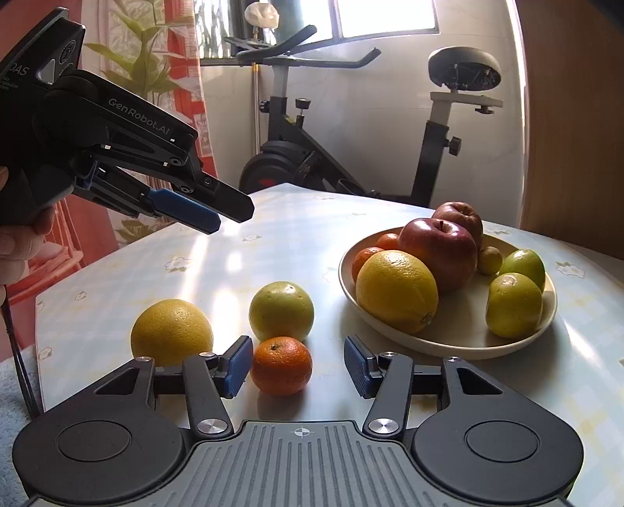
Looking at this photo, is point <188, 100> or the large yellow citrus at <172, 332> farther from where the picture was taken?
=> point <188, 100>
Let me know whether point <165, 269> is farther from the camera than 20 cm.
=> yes
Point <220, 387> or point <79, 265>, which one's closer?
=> point <220, 387>
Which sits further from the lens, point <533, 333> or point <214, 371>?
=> point <533, 333>
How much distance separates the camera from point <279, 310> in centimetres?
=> about 19.1 cm
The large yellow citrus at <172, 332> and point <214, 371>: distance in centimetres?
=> about 8.8 cm
